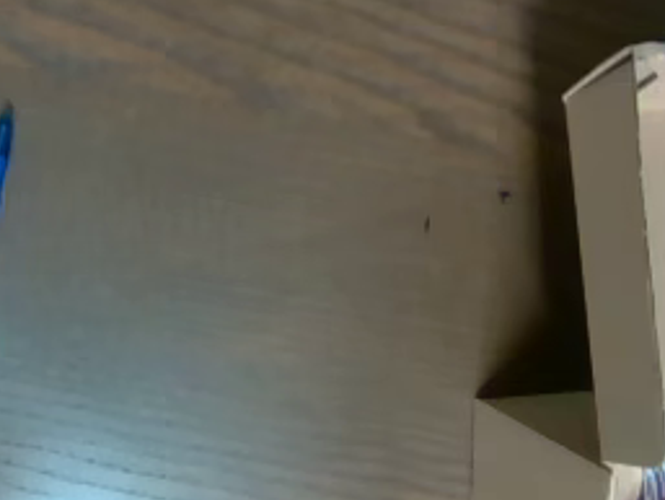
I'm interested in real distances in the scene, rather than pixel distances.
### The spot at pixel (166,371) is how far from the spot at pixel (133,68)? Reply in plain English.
Between the spot at pixel (133,68) and the spot at pixel (166,371), the distance is 128 millimeters.

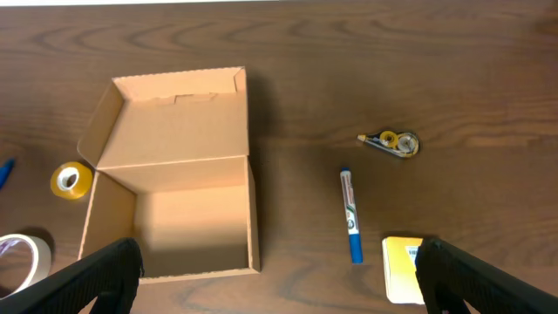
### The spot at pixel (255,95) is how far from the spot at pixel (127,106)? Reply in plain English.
Between the spot at pixel (127,106) and the spot at pixel (255,95), the distance is 206 millimeters.

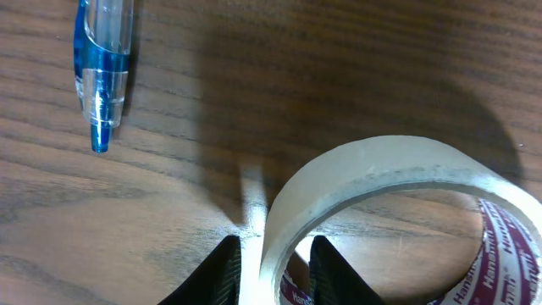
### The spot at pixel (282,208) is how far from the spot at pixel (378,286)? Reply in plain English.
Between the spot at pixel (378,286) and the spot at pixel (282,208), the distance is 62 millimeters.

